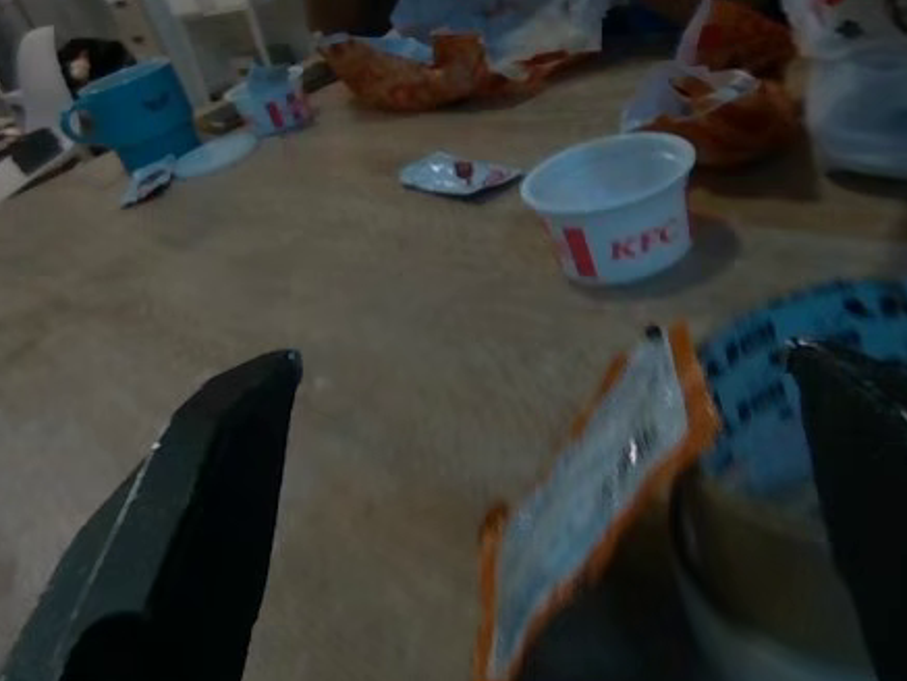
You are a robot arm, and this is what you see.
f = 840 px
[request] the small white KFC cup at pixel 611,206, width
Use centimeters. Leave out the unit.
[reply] 5.5
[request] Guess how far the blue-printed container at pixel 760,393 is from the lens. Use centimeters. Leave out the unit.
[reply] 18.5
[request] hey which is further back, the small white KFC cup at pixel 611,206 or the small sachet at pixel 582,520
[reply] small white KFC cup
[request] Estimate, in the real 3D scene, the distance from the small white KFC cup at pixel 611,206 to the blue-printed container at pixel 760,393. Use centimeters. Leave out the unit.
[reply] 13.1
